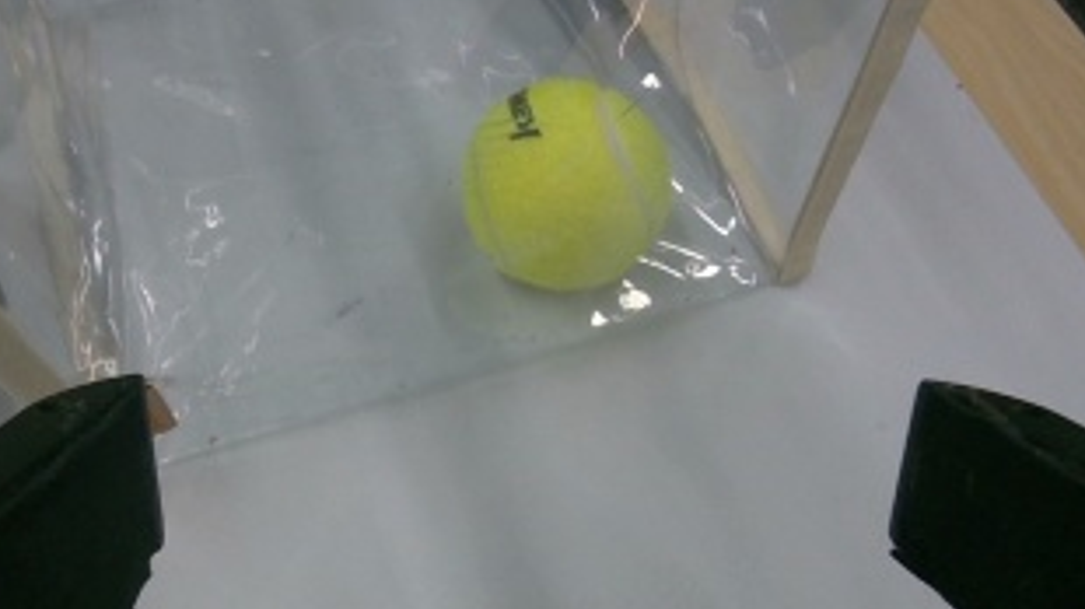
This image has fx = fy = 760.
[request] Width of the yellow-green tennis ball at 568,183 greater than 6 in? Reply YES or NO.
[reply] NO.
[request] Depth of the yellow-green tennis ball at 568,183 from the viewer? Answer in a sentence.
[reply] From the lens, the yellow-green tennis ball at 568,183 is about 0.220 m away.
